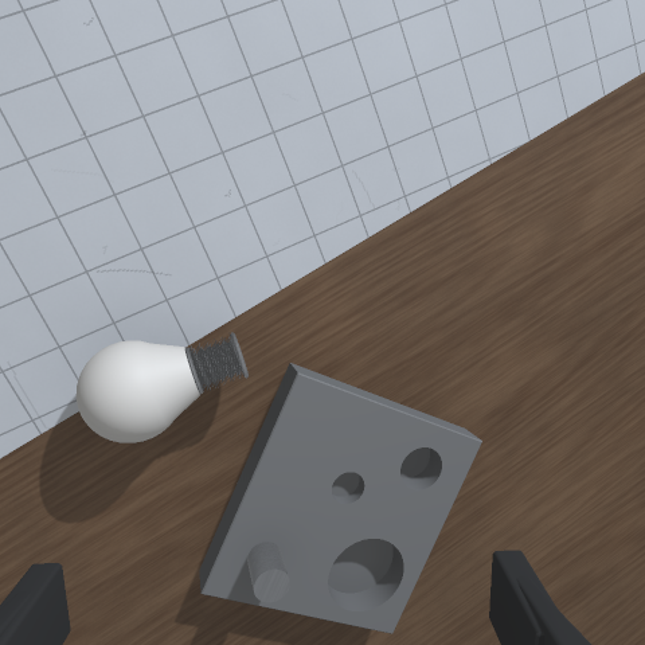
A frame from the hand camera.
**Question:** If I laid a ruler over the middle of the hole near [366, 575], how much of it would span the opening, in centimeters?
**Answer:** 3

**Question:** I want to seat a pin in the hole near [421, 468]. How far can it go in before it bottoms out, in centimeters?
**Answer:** 1

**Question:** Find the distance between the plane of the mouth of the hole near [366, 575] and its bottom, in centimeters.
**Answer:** 1

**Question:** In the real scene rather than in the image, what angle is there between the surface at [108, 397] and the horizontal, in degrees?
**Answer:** 23

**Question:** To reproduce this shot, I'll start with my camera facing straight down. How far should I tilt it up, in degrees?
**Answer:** 19

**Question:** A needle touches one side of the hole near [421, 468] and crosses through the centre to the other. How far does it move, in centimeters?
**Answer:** 2

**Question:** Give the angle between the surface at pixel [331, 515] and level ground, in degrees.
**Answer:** 0

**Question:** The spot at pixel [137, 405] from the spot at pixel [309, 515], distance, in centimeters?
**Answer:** 8

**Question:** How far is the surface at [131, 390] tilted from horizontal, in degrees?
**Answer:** 19

